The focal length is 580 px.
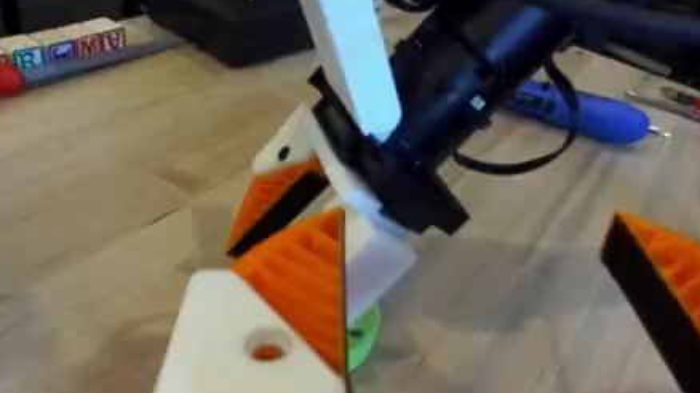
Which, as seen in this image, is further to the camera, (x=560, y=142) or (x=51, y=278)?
(x=560, y=142)

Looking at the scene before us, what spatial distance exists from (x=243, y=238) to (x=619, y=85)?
66.3cm

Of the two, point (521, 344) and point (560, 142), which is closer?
point (521, 344)

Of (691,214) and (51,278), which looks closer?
(51,278)

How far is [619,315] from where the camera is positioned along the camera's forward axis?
42.4cm

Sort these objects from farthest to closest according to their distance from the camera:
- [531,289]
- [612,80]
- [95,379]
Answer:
[612,80] > [531,289] > [95,379]

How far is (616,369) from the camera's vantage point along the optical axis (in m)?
0.382

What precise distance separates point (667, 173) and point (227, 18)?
0.492m

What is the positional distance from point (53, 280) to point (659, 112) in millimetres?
725

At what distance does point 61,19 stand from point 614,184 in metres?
2.766

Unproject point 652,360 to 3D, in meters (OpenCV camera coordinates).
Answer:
(0.204, 0.110, 0.394)

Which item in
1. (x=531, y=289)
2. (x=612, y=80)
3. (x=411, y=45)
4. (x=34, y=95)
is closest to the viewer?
(x=411, y=45)

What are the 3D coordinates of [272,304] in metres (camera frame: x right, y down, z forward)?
(-0.017, 0.024, 0.127)

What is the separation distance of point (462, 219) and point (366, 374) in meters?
0.119

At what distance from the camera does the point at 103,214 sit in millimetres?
413

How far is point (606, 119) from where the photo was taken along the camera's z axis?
629 millimetres

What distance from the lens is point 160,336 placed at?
33.8 cm

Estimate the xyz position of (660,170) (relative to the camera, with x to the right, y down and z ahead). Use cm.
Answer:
(32.9, -2.8, 62.3)

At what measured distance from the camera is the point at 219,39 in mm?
629

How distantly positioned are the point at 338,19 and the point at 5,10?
2.358ft

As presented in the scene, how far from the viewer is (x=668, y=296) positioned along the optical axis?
5.41 inches

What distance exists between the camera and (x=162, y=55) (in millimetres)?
641

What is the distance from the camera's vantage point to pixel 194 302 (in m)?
0.122
